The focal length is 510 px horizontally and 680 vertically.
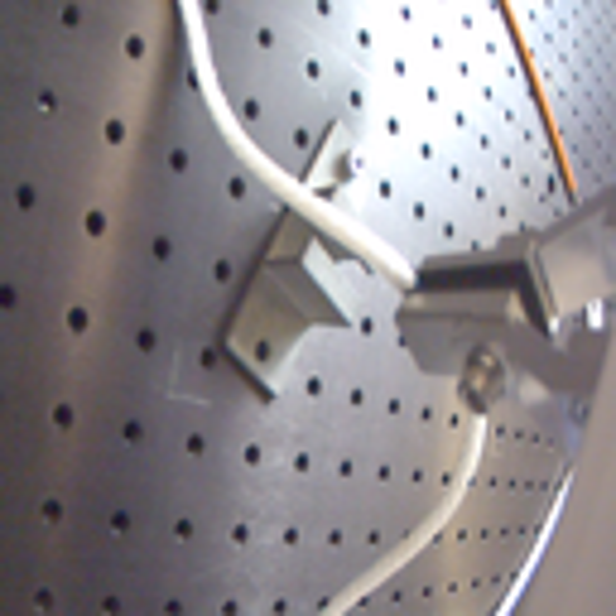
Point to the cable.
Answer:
(228, 122)

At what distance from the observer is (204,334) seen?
182mm

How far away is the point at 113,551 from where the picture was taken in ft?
0.532

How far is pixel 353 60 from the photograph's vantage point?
221 mm

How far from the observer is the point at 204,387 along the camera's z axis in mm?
183

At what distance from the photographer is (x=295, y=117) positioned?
0.203 m

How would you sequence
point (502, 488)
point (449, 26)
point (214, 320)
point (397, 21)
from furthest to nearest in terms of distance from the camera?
point (502, 488), point (449, 26), point (397, 21), point (214, 320)

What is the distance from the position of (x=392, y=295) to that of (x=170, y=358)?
110 millimetres

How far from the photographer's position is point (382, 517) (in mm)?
239

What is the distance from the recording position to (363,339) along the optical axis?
0.228 metres

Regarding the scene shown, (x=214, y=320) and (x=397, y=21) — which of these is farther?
(x=397, y=21)

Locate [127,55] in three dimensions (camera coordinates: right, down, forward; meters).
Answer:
(-0.065, -0.067, 0.161)

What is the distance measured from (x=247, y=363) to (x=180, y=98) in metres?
0.078

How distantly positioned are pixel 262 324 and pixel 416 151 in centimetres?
11.0

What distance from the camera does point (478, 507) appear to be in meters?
0.288

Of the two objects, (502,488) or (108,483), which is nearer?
(108,483)

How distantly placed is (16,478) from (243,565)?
0.093m

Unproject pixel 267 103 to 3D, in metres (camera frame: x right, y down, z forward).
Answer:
(-0.018, -0.062, 0.195)
